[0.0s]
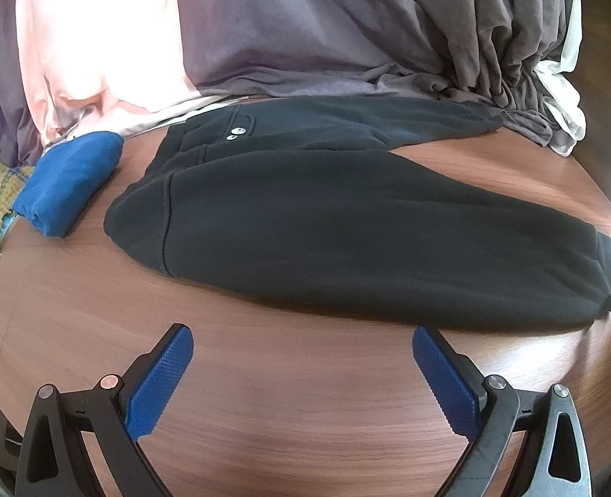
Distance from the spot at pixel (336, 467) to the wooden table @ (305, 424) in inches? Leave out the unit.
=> 1.3
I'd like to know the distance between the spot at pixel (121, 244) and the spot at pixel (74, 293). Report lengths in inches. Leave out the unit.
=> 3.2
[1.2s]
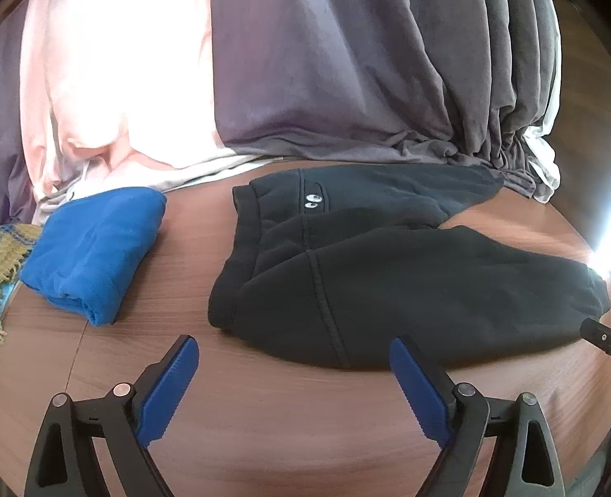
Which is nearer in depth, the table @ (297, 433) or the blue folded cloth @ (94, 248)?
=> table
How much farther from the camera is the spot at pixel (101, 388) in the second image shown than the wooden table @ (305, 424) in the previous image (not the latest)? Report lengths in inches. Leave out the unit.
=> 0.8
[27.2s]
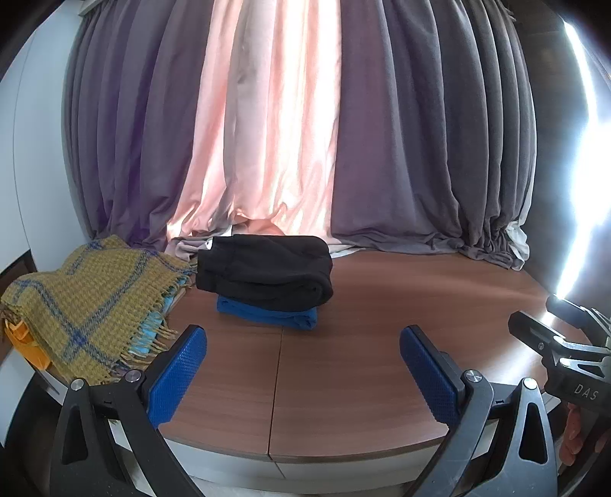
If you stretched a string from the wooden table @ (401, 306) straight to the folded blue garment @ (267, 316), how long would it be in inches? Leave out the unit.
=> 12.6
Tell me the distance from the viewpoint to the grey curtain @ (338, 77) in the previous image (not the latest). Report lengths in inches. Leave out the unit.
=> 14.4
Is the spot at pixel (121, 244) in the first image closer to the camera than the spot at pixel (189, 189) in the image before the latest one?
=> Yep
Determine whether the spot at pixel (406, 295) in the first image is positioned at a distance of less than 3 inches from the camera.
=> Nope
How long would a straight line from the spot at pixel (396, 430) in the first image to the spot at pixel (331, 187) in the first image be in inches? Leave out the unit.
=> 7.5
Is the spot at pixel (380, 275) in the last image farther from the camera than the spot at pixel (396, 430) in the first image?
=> Yep
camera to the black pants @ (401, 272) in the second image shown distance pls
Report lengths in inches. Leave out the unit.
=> 8.8
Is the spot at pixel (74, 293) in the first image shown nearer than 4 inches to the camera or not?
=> Nope
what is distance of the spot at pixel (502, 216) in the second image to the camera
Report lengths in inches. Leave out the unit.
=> 14.2
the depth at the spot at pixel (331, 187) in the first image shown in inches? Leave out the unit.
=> 8.9
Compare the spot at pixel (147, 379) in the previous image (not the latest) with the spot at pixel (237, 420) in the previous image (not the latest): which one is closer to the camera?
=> spot at pixel (147, 379) in the previous image (not the latest)
